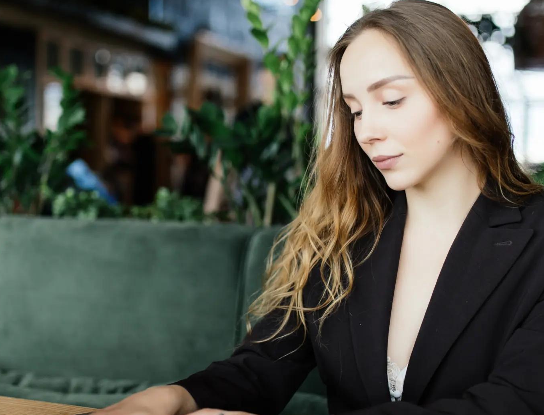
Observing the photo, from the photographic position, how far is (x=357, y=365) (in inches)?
48.7

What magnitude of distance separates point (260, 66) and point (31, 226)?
998cm

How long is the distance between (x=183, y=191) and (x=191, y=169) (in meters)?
0.25

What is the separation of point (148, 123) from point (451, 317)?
31.2ft

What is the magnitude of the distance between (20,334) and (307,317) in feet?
4.07

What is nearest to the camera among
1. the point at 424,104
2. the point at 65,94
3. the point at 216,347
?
the point at 424,104

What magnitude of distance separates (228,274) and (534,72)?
8.23 m

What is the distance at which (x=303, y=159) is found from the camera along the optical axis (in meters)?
2.26

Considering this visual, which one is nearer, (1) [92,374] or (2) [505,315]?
(2) [505,315]

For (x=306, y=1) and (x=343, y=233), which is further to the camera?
(x=306, y=1)

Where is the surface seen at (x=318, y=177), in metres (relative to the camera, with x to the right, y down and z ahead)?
(0.10, -0.06, 1.50)

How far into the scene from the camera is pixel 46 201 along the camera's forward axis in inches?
117

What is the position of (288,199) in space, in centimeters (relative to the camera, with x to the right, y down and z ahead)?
(5, -3, 233)

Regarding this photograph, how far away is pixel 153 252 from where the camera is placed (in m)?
2.14

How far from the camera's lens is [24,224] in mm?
2315

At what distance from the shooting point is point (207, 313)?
2.05 metres

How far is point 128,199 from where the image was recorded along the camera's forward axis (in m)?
9.54

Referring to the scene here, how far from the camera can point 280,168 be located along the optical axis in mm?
2251

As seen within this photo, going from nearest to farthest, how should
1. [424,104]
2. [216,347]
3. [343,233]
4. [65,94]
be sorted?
[424,104] < [343,233] < [216,347] < [65,94]

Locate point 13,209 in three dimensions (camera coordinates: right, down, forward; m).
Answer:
(-0.97, 0.01, 2.76)

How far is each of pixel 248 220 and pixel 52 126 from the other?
6276 millimetres

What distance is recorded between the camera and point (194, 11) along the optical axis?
10546 mm
